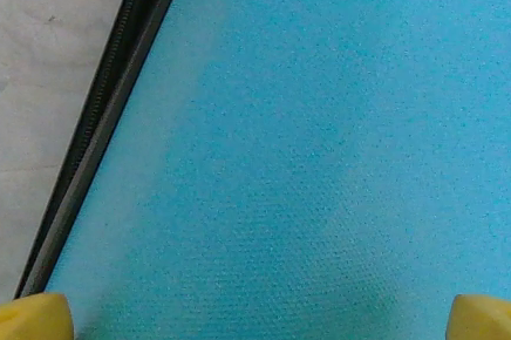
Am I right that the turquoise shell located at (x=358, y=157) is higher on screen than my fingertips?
yes
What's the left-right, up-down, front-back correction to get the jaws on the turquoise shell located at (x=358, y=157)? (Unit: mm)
right: 24mm, up: 20mm, forward: 32mm
